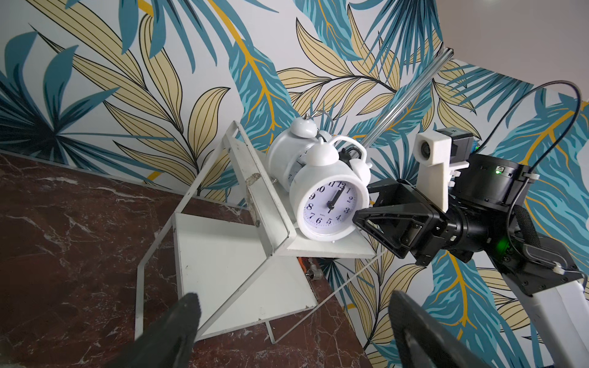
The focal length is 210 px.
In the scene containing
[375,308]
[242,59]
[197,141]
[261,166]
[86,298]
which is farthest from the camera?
[375,308]

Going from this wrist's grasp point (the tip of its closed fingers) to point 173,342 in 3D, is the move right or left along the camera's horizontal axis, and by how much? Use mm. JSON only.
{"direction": "left", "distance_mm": 44}

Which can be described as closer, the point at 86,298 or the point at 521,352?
the point at 86,298

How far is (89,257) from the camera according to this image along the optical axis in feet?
1.251

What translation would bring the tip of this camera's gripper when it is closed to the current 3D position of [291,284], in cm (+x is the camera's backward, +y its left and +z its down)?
(-35.5, 0.5, 15.7)

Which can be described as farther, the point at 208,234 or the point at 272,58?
the point at 272,58

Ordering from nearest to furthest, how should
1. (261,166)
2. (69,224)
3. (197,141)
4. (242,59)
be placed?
(261,166)
(69,224)
(242,59)
(197,141)

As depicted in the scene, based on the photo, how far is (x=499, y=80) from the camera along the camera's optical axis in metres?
0.694

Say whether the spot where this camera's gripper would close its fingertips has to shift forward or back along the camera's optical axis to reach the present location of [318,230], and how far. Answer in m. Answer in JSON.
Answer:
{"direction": "forward", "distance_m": 0.165}

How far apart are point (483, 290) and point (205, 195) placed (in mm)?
919

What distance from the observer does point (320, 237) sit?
0.263 m

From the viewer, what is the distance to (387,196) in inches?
11.36

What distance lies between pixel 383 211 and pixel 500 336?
67.1 centimetres

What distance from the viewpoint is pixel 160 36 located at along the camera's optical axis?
0.428 metres

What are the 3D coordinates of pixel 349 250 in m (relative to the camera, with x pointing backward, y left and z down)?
(-0.329, -0.089, 0.100)

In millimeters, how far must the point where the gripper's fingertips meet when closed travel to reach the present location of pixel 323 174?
148

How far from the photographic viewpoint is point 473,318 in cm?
60.1

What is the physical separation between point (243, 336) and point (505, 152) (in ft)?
2.935

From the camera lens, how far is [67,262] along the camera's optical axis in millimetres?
356

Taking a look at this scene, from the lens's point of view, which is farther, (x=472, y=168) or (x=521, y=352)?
(x=521, y=352)

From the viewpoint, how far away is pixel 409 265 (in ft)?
2.415

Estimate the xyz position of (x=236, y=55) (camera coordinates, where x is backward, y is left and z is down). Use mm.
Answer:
(-515, 144, -300)

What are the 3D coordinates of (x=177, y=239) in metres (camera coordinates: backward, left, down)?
(-0.340, 0.193, 0.086)

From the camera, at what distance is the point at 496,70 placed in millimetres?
712

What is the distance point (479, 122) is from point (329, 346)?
0.847 m

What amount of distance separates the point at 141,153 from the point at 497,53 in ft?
3.705

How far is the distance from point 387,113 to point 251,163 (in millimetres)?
809
